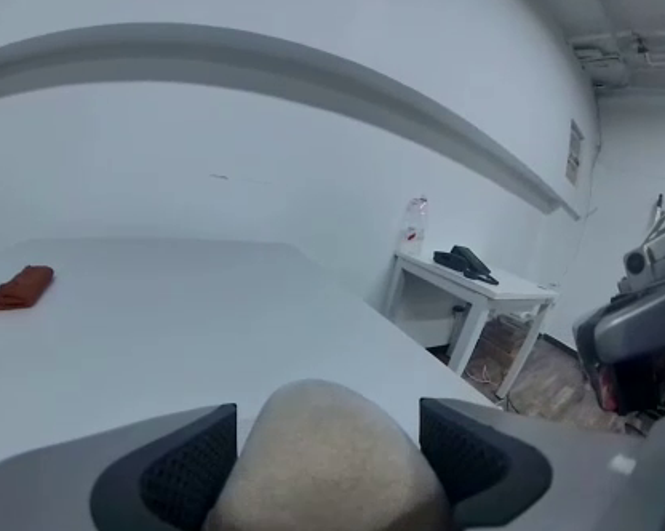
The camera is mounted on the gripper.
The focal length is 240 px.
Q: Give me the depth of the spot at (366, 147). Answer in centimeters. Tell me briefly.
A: I'd estimate 100.1 centimeters.
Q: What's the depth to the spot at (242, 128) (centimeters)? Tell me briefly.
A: Around 81.0 centimeters.
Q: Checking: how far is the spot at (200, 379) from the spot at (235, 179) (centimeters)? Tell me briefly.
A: About 81.4 centimeters, straight-line.
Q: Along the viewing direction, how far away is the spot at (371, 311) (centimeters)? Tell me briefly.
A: Roughly 43.4 centimeters.
